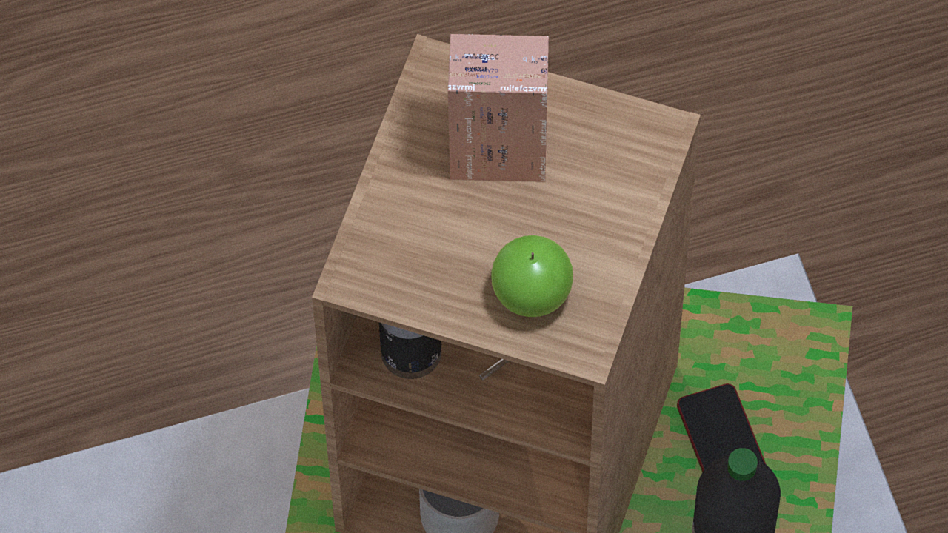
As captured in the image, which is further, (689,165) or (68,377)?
(68,377)

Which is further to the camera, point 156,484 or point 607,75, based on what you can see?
point 607,75

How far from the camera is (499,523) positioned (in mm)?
4134

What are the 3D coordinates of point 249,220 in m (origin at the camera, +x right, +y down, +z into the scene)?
(-0.317, -0.064, 5.272)

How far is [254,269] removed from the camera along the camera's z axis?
5.236 m

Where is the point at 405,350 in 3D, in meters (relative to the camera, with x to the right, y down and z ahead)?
(-0.069, 0.084, 3.746)

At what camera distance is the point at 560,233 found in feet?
12.041

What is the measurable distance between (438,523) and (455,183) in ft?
1.712

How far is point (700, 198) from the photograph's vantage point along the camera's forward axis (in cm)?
528.3

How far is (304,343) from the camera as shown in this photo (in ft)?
16.999

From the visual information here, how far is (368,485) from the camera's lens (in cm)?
415.6

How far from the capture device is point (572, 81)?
375.0 cm

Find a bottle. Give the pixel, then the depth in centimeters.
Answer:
(737, 496), 386.1 centimeters

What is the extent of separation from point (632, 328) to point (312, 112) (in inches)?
68.24

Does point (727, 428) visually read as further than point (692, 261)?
No

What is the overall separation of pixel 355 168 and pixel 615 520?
1.359 meters

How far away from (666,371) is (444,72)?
55.1cm

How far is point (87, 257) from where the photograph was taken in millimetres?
5247
